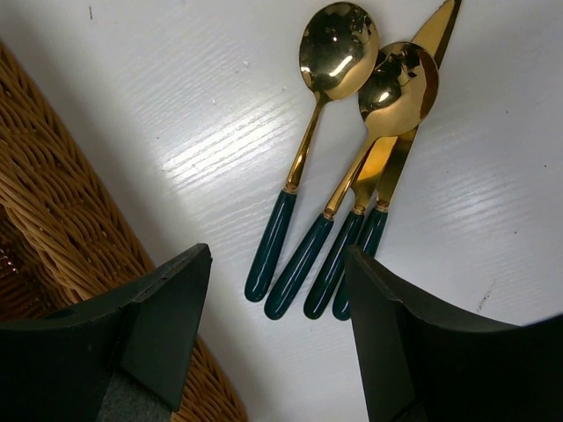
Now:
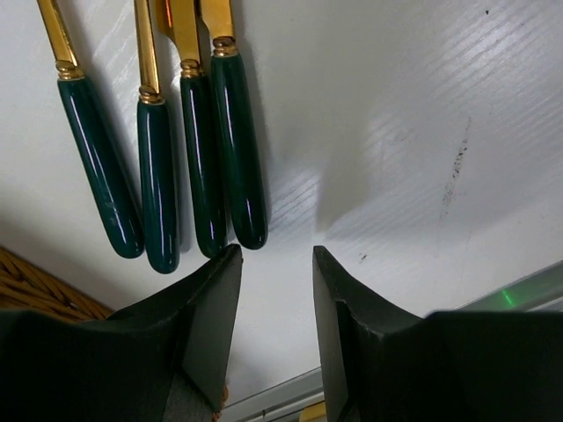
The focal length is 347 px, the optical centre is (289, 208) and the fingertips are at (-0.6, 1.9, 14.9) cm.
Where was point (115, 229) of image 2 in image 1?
[254, 279]
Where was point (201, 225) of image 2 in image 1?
[314, 297]
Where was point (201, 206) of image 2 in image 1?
[319, 286]
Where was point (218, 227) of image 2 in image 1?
[323, 304]
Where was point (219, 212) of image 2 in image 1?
[328, 293]
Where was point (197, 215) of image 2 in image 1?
[314, 290]
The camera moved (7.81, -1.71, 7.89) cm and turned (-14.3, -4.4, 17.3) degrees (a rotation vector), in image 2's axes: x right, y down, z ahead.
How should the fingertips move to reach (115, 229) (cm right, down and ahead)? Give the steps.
Same point in image 1: (254, 279)
Lens distortion: small
Corrected for the turn = (254, 279) rotated by (14.3, 4.4, -17.3) degrees = (290, 196)
Disparity in x = 290 − 115 = 175 px
Pixels from centre = 290 − 289 = 1 px
Depth = (focal length × move right − pixels from centre × move ahead) ÷ disparity = (347 × 7.81 − 1 × 7.89) ÷ 175 = (2710.07 − 7.89) ÷ 175 = 2702.18 ÷ 175 = 15.4 cm
Right of the camera = (x − centre x) × depth ÷ focal length = (115 − 289) × 15.4 ÷ 347 = -7.7 cm
Down from the camera = (y − centre y) × depth ÷ focal length = (229 − 208) × 15.4 ÷ 347 = 0.9 cm
Offset = (right, down, depth) − fingertips = (-7.7, 0.9, 15.4) − (-0.6, 1.9, 14.9) = (-7.1, -1.0, 0.5) cm
Would closing now pinch that exact spot? no
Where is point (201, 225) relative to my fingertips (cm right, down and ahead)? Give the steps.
Same point in image 1: (314, 297)
Lens distortion: small
Corrected for the turn = (314, 297) rotated by (14.3, 4.4, -17.3) degrees = (352, 195)
Disparity in x = 352 − 201 = 151 px
Pixels from centre = 352 − 289 = 63 px
Depth = (focal length × move right − pixels from centre × move ahead) ÷ disparity = (347 × 7.81 − 63 × 7.89) ÷ 151 = (2710.07 − 497.07) ÷ 151 = 2213 ÷ 151 = 14.7 cm
Right of the camera = (x − centre x) × depth ÷ focal length = (201 − 289) × 14.7 ÷ 347 = -3.7 cm
Down from the camera = (y − centre y) × depth ÷ focal length = (225 − 208) × 14.7 ÷ 347 = 0.7 cm
Offset = (right, down, depth) − fingertips = (-3.7, 0.7, 14.7) − (-0.6, 1.9, 14.9) = (-3.1, -1.2, -0.2) cm
Would closing now pinch that exact spot? maybe
